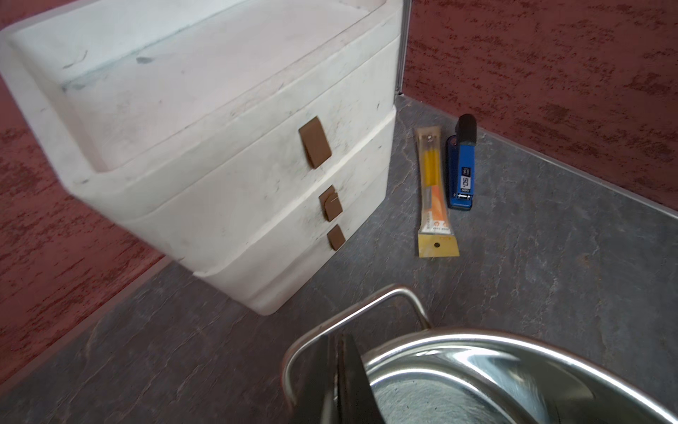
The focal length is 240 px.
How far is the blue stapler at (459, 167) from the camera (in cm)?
38.8
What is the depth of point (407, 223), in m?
0.374
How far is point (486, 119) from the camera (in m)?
0.520
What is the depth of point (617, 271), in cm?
30.8
